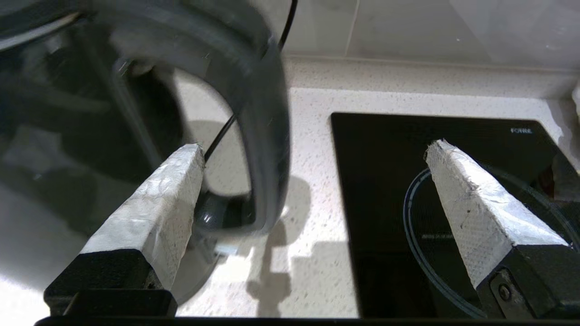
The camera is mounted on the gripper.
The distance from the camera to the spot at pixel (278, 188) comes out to 13.6 cm.
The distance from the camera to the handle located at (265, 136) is 11.2 cm.
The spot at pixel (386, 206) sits 31.6 cm from the camera.
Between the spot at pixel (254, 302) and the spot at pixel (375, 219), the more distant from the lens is the spot at pixel (375, 219).
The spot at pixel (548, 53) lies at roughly 41.6 cm from the camera.
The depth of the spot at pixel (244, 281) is 26.1 cm.
